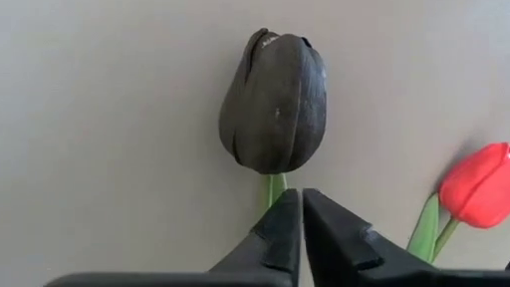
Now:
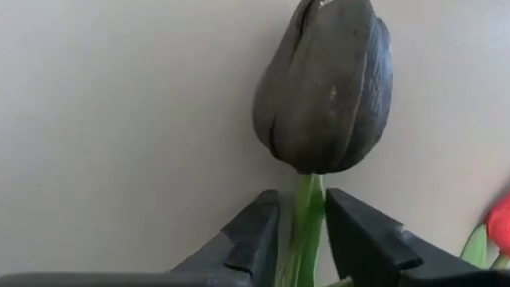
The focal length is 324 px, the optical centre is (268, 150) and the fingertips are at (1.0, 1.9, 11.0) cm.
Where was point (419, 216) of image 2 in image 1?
[377, 189]
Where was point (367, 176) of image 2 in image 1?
[323, 160]
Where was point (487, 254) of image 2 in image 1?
[439, 218]
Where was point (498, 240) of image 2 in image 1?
[448, 205]
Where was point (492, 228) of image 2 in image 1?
[443, 195]
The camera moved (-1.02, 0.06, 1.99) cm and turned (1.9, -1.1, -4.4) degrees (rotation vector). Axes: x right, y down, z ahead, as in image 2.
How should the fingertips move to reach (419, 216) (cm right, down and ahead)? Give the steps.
In image 1: (377, 189)
Lens distortion: small
With the camera's turn undone = (377, 189) rotated by (-1.9, 1.1, 4.4) degrees = (381, 209)
Shift in x = 381 − 419 = -38 px
Pixels from centre = 381 − 268 = 113 px
Depth = (focal length × move right − pixels from centre × move ahead) / shift = (324 × (-1.02) − 113 × 1.99) / (-38) = (-330.48 − 224.87) / (-38) = -555.35 / (-38) = 14.6 cm
Right of the camera = (x − centre x) × depth / focal length = (419 − 268) × 14.6 / 324 = 6.8 cm
Down from the camera = (y − centre y) × depth / focal length = (216 − 150) × 14.6 / 324 = 3.0 cm
Offset = (right, down, depth) − fingertips = (6.8, 3.0, 14.6) − (1.0, 1.9, 11.0) = (5.8, 1.1, 3.6) cm
Between the fingers? no
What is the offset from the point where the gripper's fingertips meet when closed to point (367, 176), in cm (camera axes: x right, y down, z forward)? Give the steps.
In image 1: (323, 160)
Lens distortion: small
With the camera's turn undone = (323, 160) rotated by (-1.9, 1.1, 4.4) degrees = (328, 175)
Shift in x = 328 − 367 = -39 px
Pixels from centre = 328 − 268 = 60 px
Depth = (focal length × move right − pixels from centre × move ahead) / shift = (324 × (-1.02) − 60 × 1.99) / (-39) = (-330.48 − 119.4) / (-39) = -449.88 / (-39) = 11.5 cm
Right of the camera = (x − centre x) × depth / focal length = (367 − 268) × 11.5 / 324 = 3.5 cm
Down from the camera = (y − centre y) × depth / focal length = (176 − 150) × 11.5 / 324 = 0.9 cm
Offset = (right, down, depth) − fingertips = (3.5, 0.9, 11.5) − (1.0, 1.9, 11.0) = (2.5, -1.0, 0.5) cm
Between the fingers? maybe
